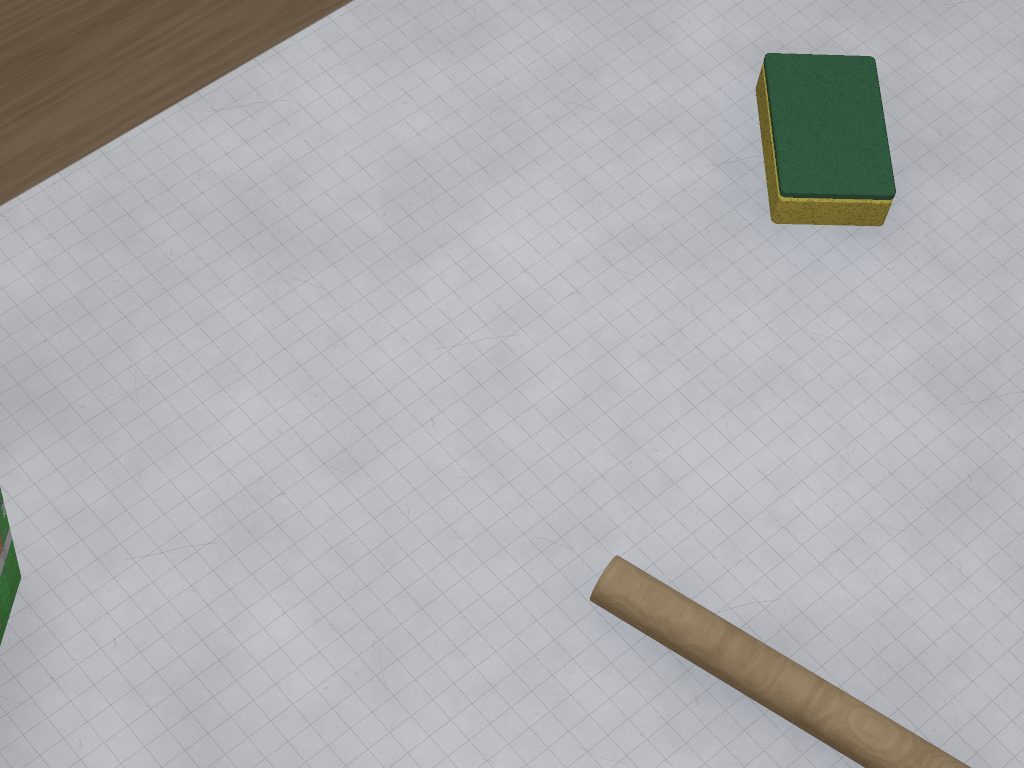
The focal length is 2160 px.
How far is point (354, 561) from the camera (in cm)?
102.5
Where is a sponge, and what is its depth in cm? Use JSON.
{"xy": [824, 140], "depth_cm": 114.5}
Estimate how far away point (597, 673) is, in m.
1.006
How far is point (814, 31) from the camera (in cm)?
122.6
